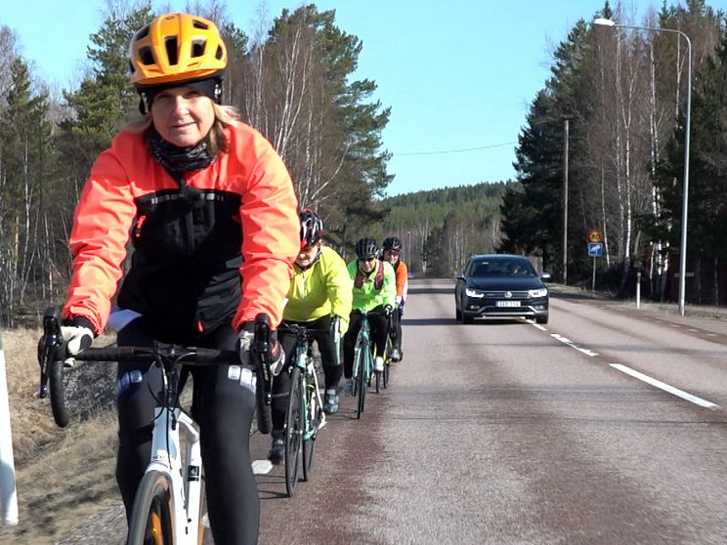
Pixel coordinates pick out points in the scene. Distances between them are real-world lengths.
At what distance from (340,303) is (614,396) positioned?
4501 millimetres

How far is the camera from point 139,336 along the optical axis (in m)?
3.28

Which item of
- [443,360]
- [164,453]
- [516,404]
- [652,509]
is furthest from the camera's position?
[443,360]

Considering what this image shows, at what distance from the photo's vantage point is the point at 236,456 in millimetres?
3114

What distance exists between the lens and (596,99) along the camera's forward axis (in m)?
52.4

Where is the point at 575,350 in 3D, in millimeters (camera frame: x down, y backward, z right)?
(1197, -17090, 3255)

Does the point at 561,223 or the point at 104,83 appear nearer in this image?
the point at 104,83

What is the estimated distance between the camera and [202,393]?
10.5ft

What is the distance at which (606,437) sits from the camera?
27.4 ft

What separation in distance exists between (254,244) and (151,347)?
409 mm

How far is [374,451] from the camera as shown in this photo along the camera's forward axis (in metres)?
7.73

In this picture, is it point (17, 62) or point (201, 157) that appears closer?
point (201, 157)

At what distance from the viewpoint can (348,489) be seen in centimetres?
638

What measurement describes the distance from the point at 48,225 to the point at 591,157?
2818 cm

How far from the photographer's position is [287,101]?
41.9 meters

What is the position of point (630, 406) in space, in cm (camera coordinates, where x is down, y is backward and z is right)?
(123, -1018, 244)

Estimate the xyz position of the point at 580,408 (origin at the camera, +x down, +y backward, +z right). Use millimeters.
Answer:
(1241, -10099, 1977)

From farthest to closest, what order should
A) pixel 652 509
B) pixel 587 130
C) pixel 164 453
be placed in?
pixel 587 130
pixel 652 509
pixel 164 453

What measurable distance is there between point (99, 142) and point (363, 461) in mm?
41773

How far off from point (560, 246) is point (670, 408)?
60.0 metres

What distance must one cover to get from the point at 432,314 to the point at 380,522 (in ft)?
75.6

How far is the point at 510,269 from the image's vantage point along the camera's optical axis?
79.7 feet

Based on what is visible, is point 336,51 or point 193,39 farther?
point 336,51
